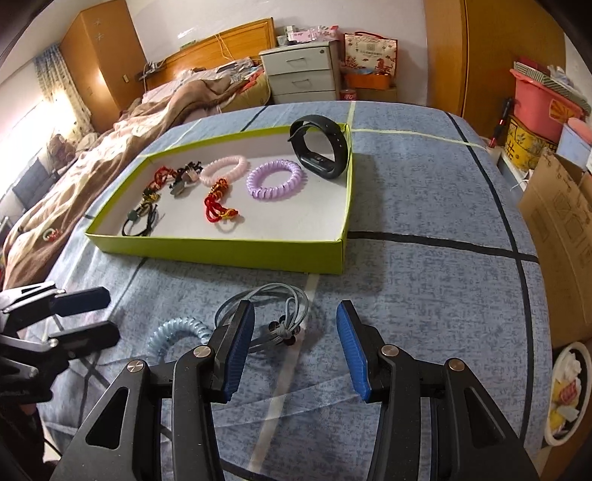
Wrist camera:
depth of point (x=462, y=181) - 17 centimetres
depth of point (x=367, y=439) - 8 centimetres
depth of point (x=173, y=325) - 13 centimetres
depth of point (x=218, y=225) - 19 centimetres
